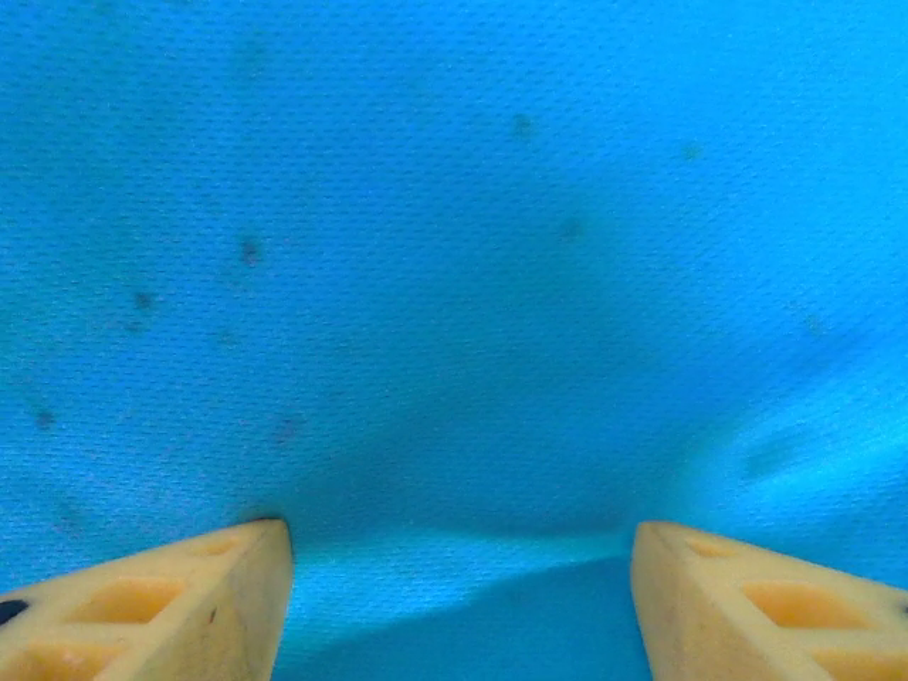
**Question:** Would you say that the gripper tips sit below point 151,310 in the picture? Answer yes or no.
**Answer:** Yes.

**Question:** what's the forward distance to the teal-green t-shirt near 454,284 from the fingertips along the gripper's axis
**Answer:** 0.007m in the pointing direction.

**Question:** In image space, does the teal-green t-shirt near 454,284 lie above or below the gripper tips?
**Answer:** The teal-green t-shirt near 454,284 appears above the gripper tips in the camera image.

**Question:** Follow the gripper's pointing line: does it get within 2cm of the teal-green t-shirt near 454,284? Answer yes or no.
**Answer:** no

